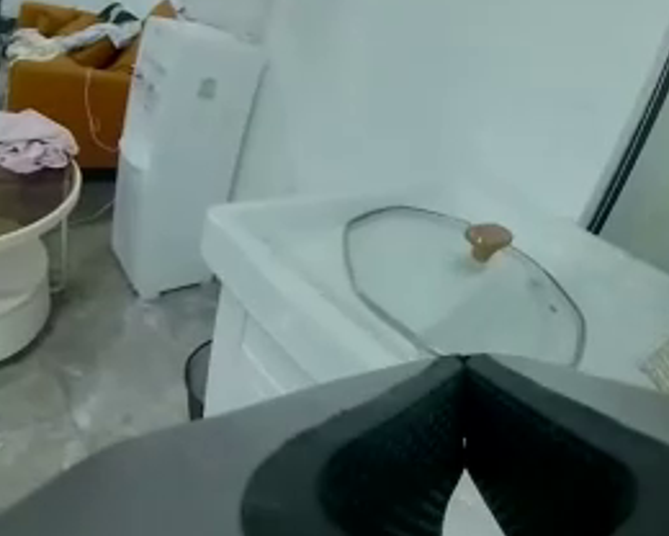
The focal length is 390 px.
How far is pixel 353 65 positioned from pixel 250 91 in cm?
40.5

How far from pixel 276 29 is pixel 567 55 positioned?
89.7 centimetres

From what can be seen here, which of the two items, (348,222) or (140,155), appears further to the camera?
(140,155)

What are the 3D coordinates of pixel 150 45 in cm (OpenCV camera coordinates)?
(-58.2, -61.4, 104.1)

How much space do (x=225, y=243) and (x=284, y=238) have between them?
2.54 inches

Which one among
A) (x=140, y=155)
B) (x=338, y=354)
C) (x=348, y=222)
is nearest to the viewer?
(x=338, y=354)

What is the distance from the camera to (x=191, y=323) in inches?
53.71

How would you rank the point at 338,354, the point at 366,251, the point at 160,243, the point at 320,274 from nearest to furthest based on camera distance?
the point at 338,354 → the point at 320,274 → the point at 366,251 → the point at 160,243

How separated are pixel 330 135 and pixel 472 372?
3.115 feet

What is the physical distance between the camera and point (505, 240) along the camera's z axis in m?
0.408

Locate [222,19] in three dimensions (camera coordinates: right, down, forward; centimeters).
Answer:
(-36.2, -68.5, 100.2)

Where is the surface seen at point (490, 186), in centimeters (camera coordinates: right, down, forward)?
(28.2, -14.3, 66.2)

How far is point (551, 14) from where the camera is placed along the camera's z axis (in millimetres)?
516

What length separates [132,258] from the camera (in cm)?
134.6

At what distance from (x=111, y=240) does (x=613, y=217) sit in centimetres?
169.8

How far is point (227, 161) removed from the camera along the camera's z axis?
1.260 meters

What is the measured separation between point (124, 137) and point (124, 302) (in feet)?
1.741

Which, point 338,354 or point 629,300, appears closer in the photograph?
point 338,354

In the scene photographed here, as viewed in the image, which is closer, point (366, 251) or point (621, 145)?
point (366, 251)

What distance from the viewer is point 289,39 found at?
1041 millimetres

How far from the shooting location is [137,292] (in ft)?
4.540

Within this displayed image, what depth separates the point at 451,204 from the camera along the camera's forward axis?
647 millimetres

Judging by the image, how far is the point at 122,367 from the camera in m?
1.145
